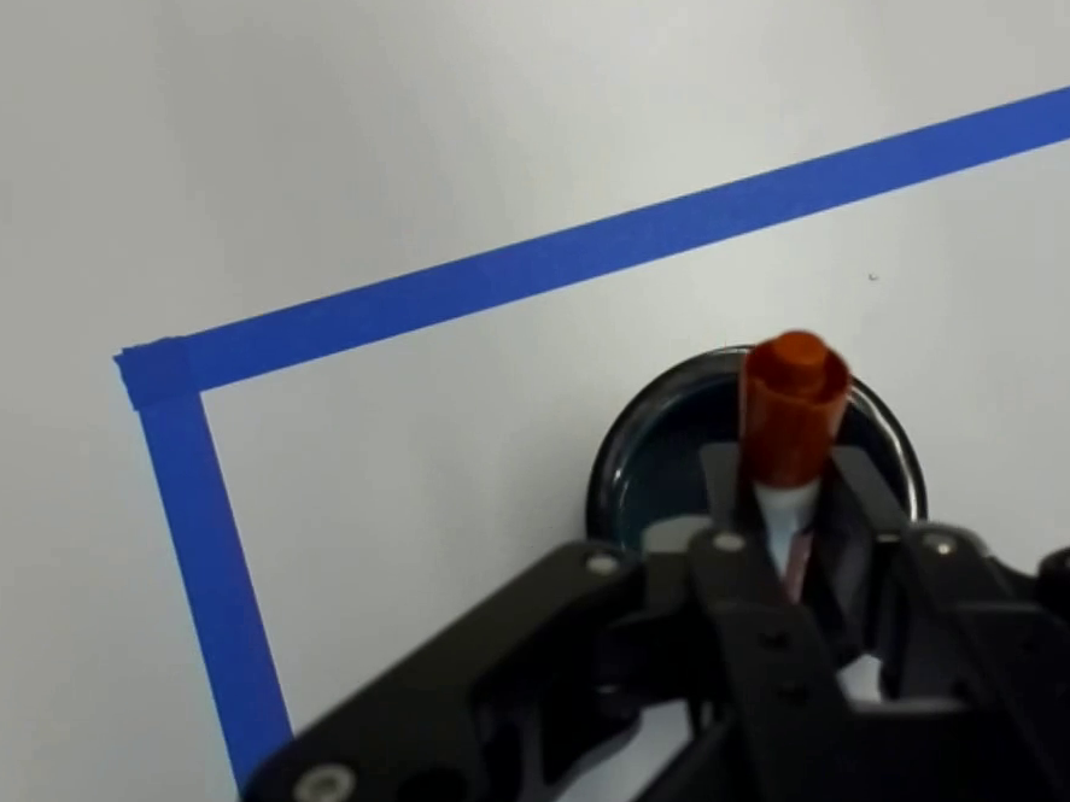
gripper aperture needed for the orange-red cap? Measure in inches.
~0.7 inches
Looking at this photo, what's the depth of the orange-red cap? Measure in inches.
~5.7 inches
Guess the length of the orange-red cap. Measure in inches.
~1.1 inches
